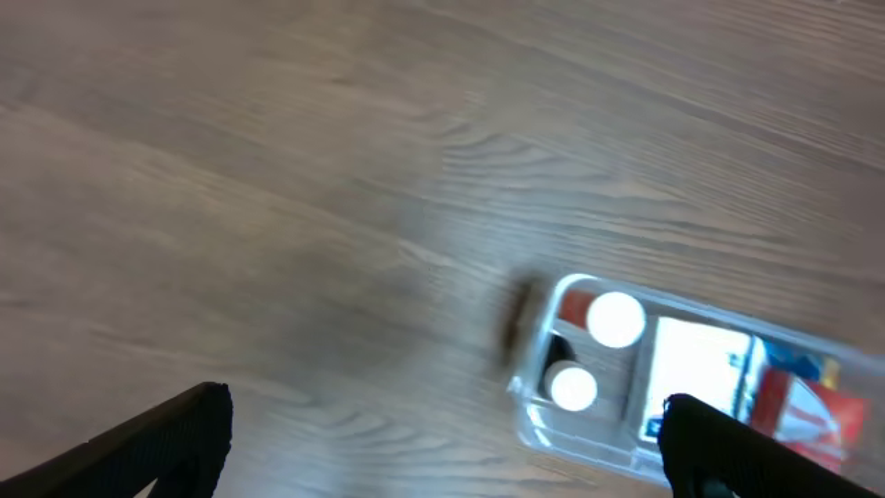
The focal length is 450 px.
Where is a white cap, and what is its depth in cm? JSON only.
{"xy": [616, 313], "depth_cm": 28.1}
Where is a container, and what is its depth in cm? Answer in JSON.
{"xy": [595, 435], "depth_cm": 42.2}
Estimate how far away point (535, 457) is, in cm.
41.7
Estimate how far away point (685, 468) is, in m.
0.09
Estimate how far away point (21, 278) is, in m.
0.39
